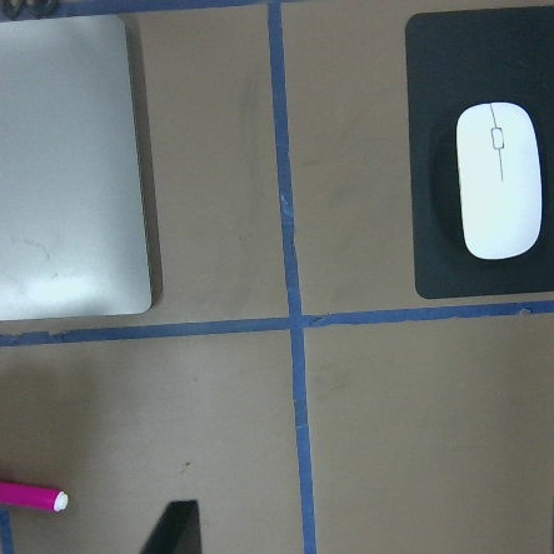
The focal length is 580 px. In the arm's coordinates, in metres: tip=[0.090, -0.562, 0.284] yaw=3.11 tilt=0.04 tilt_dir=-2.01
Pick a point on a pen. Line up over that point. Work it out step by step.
Pen: at (45, 499)
Where the gripper would land: (341, 345)
Gap right in the picture ≈ -0.235 m
Gap up in the picture ≈ -0.116 m
Picture right, in the arm's axes = (cos(yaw), sin(yaw)) = (cos(3.11), sin(3.11)) = (-1.000, 0.032)
Picture up, in the arm's axes = (-sin(yaw), cos(yaw)) = (-0.032, -1.000)
Move = gap right · picture right + gap up · picture up = -0.235 · (-1.000, 0.032) + (-0.116) · (-0.032, -1.000) = (0.239, 0.108) m
Goal = tip + move = (0.090, -0.562) + (0.239, 0.108) = (0.329, -0.454) m
Length of the move = √(0.239² + 0.108²) = 0.262 m
Lined up to begin with (within 0.02 m)? 0.262 ≥ 0.02, so no
